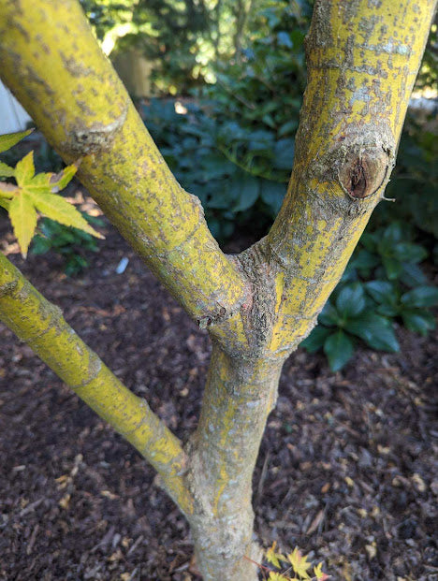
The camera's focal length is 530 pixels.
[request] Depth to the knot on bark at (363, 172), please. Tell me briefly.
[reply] Depth: 337 mm.
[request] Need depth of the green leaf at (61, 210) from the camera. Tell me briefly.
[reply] Depth: 300 mm.
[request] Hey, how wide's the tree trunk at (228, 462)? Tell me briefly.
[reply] I'd estimate 62 mm.
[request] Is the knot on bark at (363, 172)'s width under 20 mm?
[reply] no
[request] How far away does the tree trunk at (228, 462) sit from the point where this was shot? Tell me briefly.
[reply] It's about 519 mm away.
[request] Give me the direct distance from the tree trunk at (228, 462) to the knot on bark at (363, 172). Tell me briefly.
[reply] Around 315 mm, point to point.
